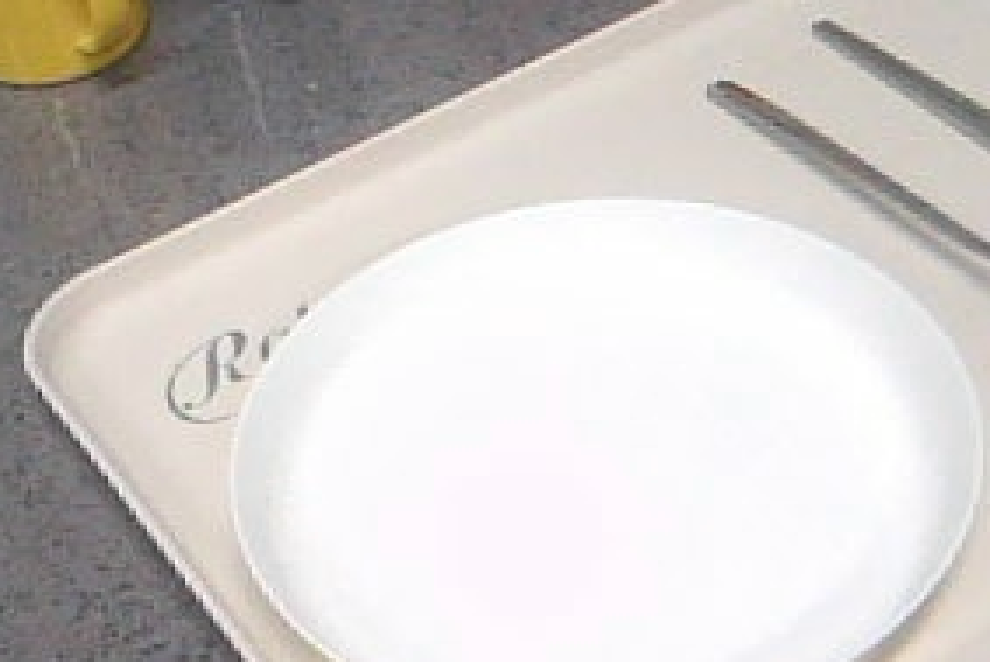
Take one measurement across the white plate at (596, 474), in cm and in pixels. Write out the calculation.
True size ≈ 18.1 cm
Opposite edges: (232, 474), (977, 474)
Size in the image = 977 − 232 = 745 px
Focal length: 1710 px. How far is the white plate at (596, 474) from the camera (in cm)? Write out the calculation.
Depth = focal length × true size ÷ size in the image = 1710 × 18.1 ÷ 745 = 41.5 cm
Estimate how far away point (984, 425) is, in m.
0.437
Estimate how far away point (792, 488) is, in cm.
42.1
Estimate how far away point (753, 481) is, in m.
0.425
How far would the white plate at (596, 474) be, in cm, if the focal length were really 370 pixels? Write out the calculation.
Depth = focal length × true size ÷ size in the image = 370 × 18.1 ÷ 745 = 9.0 cm
